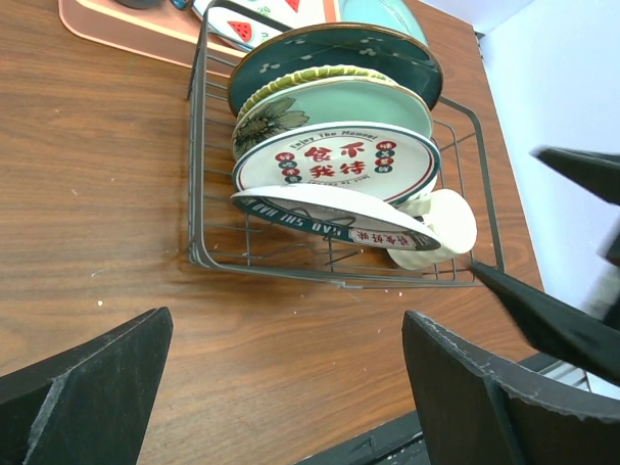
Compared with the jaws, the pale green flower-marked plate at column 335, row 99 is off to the right.
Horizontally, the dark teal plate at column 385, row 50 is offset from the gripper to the right.
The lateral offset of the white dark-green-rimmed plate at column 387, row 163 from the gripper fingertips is 0.091 metres to the right.
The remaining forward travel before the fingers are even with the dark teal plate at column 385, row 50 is 0.280 metres.
